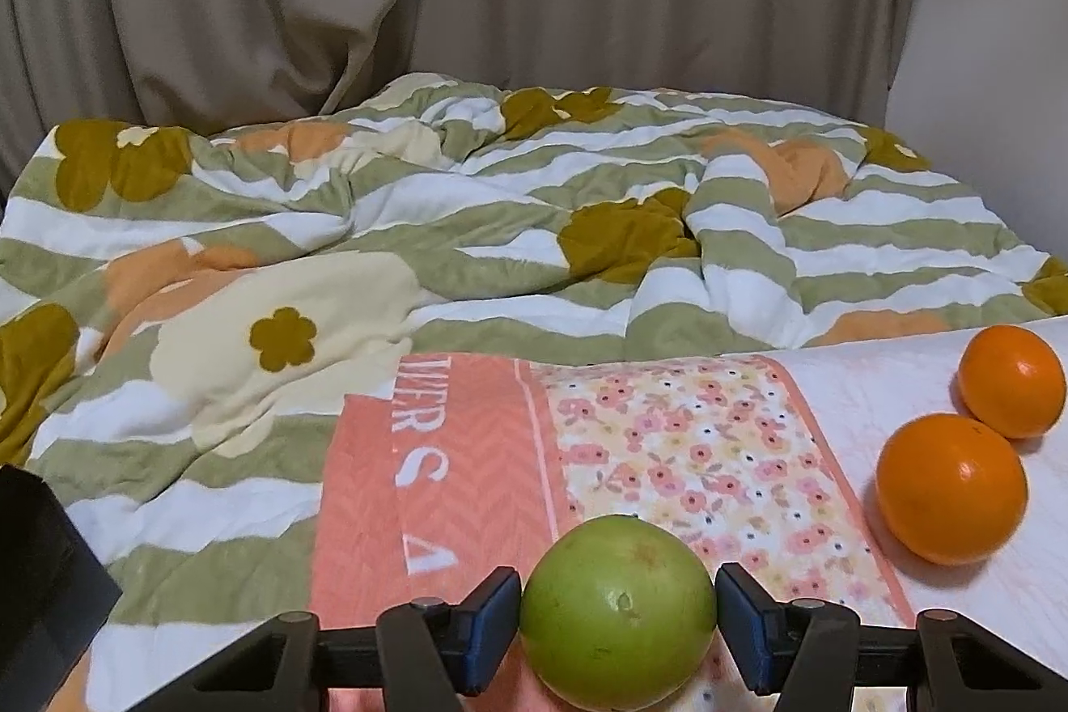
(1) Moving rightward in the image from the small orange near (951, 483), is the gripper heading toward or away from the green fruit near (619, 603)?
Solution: away from
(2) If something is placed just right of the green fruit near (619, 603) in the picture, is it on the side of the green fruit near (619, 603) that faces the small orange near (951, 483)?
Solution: yes
